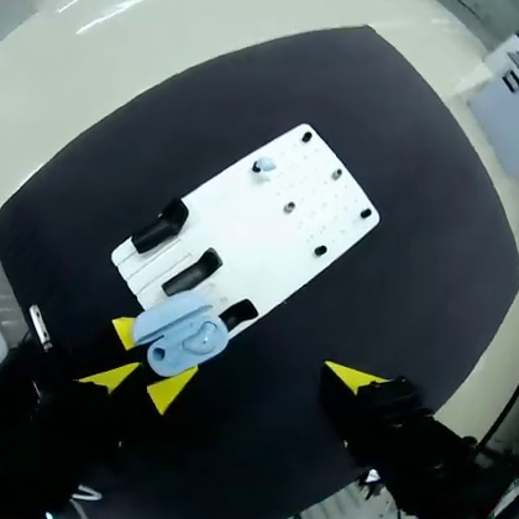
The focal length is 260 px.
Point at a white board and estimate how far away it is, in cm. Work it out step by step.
Location: (266, 244)
Endpoints: (205, 185), (288, 296)
Size in pixels = sqrt((288 - 205)^2 + (296 - 185)^2) = 139 px
Real size: about 15.8 cm
Depth = focal length * real size / size in pixels = 260 * 15.8 / 139 = 29.6 cm
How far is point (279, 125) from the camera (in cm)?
29.7
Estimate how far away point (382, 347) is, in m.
0.29
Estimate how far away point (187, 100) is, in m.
0.29
